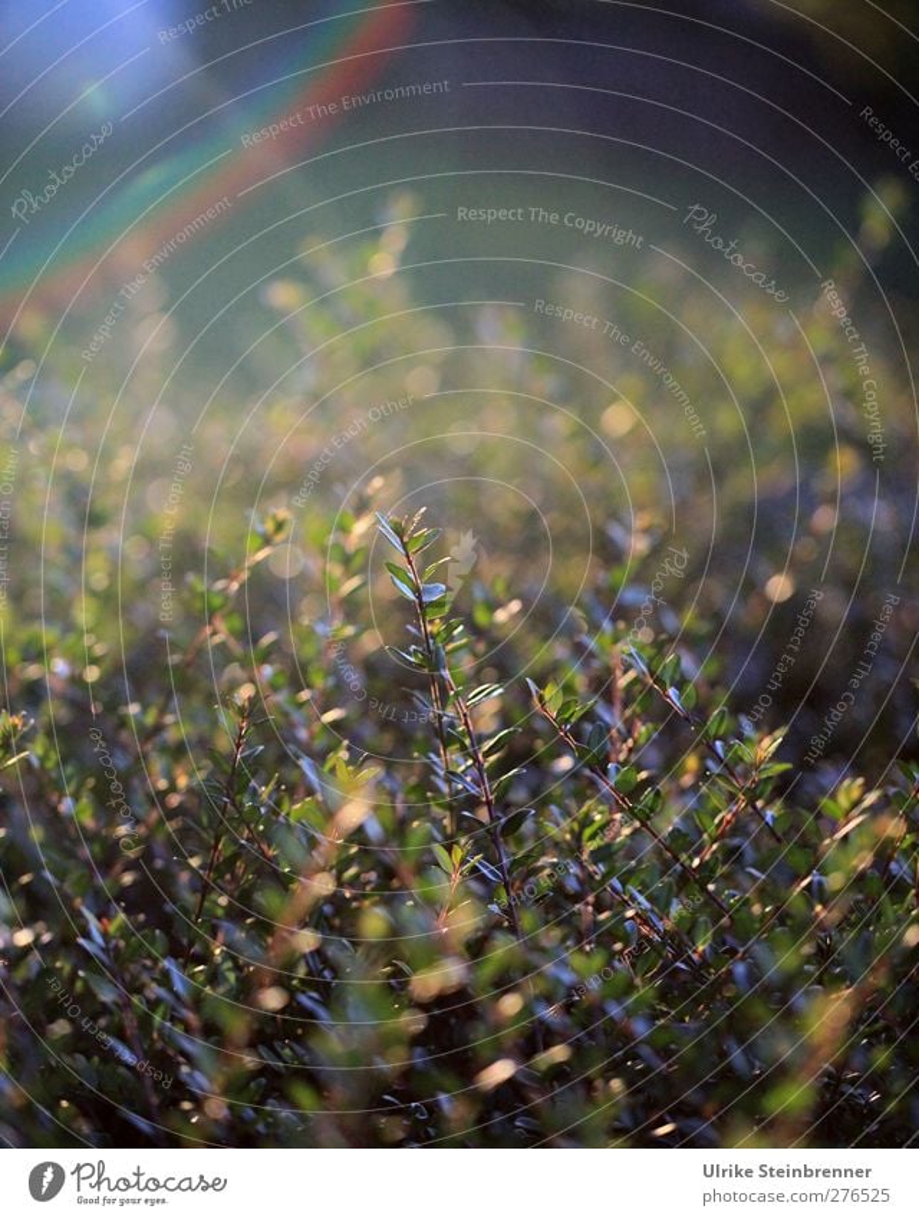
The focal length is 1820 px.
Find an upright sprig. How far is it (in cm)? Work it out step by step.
Pixel: (453, 699)
Endpoints: (404, 521), (516, 935)
Size in the image = sqrt((516 - 404)^2 + (935 - 521)^2) = 429 px
Real size ≈ 14.0 cm
Distance = focal length * real size / size in the image = 1820 * 14.0 / 429 = 59.4 cm
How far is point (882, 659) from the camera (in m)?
0.736
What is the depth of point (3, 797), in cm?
66.4
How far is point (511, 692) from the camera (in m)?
0.715
